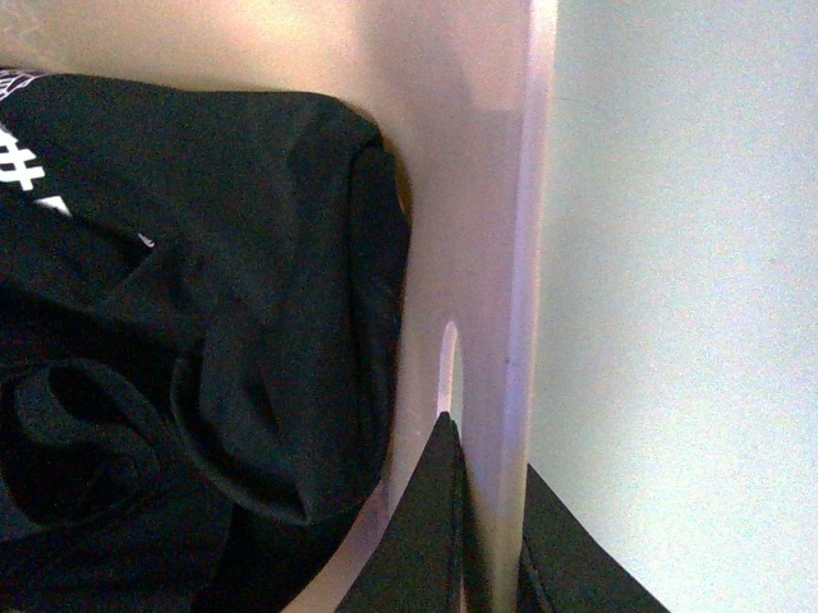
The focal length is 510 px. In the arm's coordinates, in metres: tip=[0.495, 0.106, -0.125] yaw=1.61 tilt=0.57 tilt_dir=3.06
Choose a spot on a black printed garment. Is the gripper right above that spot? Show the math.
Black printed garment: at (202, 245)
Going straight down, the gripper lands at: (391, 363)
Offset right in the picture ≈ -0.089 m
Offset up in the picture ≈ 0.056 m
Picture right, in the arm's axes = (cos(yaw), sin(yaw)) = (cos(1.61), sin(1.61)) = (-0.039, 0.999)
Picture up, in the arm's axes = (-sin(yaw), cos(yaw)) = (-0.999, -0.039)
Move = offset right * picture right + offset up * picture up = -0.089 * (-0.039, 0.999) + 0.056 * (-0.999, -0.039) = (-0.052, -0.091) m
Goal = tip + move = (0.495, 0.106) + (-0.052, -0.091) = (0.443, 0.015) m
Distance to move = sqrt((-0.052)^2 + (-0.091)^2) = 0.105 m
Lined up (within 0.02 m)? 0.105 >= 0.02, so no
